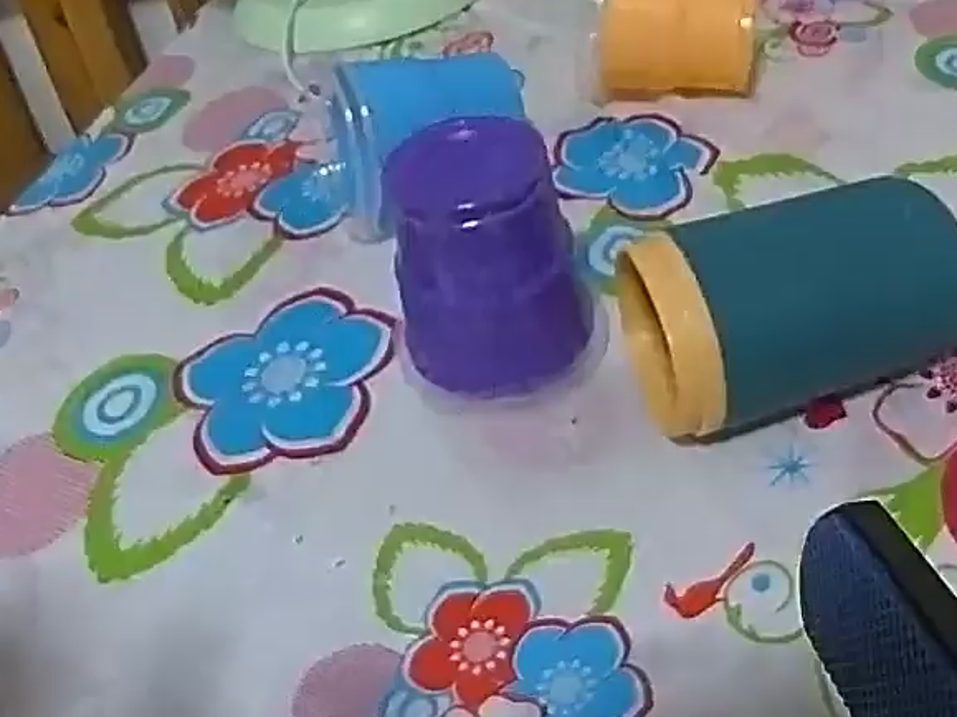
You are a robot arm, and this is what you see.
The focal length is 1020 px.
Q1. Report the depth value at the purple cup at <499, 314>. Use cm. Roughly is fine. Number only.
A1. 32

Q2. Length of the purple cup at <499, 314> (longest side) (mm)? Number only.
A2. 92

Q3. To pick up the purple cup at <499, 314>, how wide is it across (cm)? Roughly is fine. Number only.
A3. 6

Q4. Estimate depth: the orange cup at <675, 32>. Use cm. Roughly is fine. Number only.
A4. 44

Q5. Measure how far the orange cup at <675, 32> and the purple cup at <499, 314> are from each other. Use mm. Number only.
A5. 192

